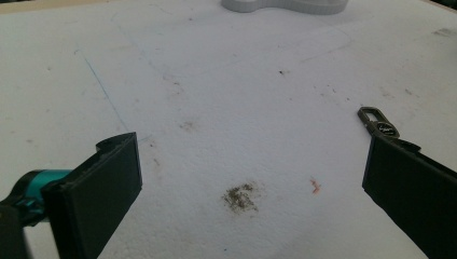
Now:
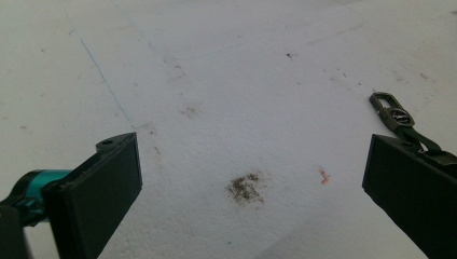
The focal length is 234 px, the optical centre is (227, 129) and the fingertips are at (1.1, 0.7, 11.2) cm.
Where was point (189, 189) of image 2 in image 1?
[186, 198]
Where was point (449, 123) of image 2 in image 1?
[433, 135]
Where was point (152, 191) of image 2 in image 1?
[151, 201]
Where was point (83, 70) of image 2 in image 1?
[87, 87]
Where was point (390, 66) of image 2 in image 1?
[377, 82]
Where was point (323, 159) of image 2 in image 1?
[314, 169]
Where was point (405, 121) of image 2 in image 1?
[391, 133]
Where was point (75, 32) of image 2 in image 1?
[80, 52]
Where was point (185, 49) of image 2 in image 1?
[184, 67]
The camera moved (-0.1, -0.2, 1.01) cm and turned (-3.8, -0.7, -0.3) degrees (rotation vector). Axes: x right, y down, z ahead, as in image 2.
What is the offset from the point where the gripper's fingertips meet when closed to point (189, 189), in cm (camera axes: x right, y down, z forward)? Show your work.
Match in image 1: (186, 198)
Lens distortion: small
Corrected for the turn = (186, 198) rotated by (3.8, 0.7, 0.3) degrees = (189, 181)
Shift in y = 181 - 189 = -8 px, too small to triangulate
Depth ≈ 14.3 cm
Right of the camera = (x - centre x) × depth / focal length = (189 - 227) × 14.3 / 234 = -2.3 cm
Down from the camera = (y - centre y) × depth / focal length = (189 - 129) × 14.3 / 234 = 3.7 cm
From the fingertips = (right, down, depth) - fingertips = (-2.3, 3.7, 14.3) - (1.1, 0.7, 11.2) = (-3.4, 3.0, 3.1) cm
Would the fingertips close on that exact spot? no
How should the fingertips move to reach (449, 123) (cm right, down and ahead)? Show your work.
Match in image 1: (433, 135)
Lens distortion: small
Corrected for the turn = (433, 135) rotated by (3.8, 0.7, 0.3) degrees = (438, 121)
Shift in x = 438 - 449 = -11 px
Pixels from centre = 438 - 227 = 211 px
Depth = (focal length × move right - pixels from centre × move ahead) / shift = (234 × (-0.1) - 211 × 1.01) / (-11) = (-23.4 - 213.11) / (-11) = -236.51 / (-11) = 21.5 cm
Right of the camera ≈ 20.6 cm
Down from the camera ≈ -0.5 cm
From the fingertips = (right, down, depth) - fingertips = (20.6, -0.5, 21.5) - (1.1, 0.7, 11.2) = (19.5, -1.2, 10.3) cm
Would the fingertips close on that exact spot? no
